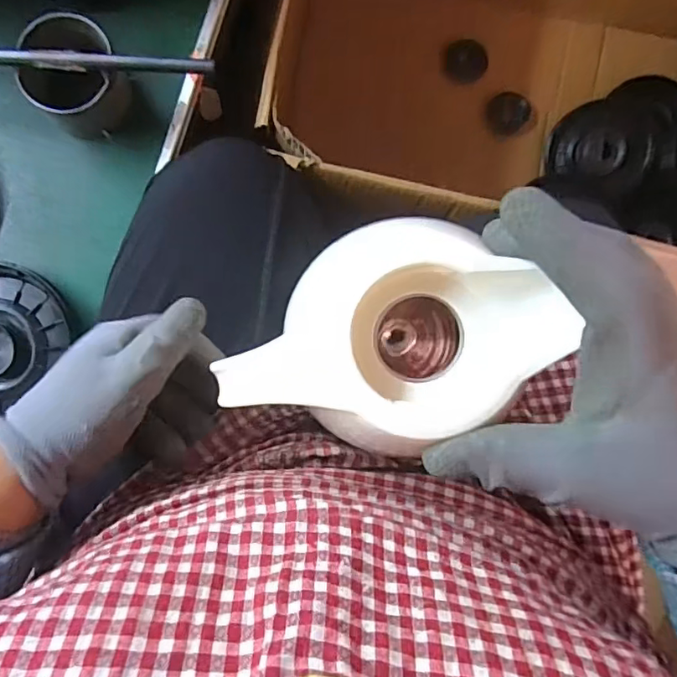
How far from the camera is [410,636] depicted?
0.677 ft

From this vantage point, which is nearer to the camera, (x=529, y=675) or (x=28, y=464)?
(x=529, y=675)

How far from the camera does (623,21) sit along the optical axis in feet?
2.968

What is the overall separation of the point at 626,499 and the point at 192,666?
0.576ft

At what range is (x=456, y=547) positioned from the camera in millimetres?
255

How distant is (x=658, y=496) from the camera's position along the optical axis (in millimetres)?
225

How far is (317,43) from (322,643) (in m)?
0.864

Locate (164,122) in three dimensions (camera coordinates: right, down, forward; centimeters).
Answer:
(-15.1, -18.1, 45.8)

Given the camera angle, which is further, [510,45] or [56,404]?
[510,45]

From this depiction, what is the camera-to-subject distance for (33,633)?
0.613ft

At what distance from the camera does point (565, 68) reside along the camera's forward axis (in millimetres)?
908

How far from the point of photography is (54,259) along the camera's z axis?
44.2cm

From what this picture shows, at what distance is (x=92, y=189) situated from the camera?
45.3cm

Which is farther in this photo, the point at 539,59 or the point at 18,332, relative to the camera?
the point at 539,59

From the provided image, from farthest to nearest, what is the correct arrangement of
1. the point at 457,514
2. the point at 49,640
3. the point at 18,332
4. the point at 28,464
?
the point at 18,332
the point at 457,514
the point at 28,464
the point at 49,640

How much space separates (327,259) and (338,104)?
0.648 meters

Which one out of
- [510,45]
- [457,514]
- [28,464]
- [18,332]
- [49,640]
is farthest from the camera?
[510,45]

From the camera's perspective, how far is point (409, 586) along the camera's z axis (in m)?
0.229

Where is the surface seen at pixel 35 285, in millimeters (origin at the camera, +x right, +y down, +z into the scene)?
(-252, -43, 428)

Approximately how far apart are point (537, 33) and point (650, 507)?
850 millimetres

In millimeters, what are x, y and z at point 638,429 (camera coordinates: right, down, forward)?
(107, 34, 217)

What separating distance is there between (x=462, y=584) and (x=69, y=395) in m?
0.205

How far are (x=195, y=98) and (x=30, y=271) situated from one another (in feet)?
0.667
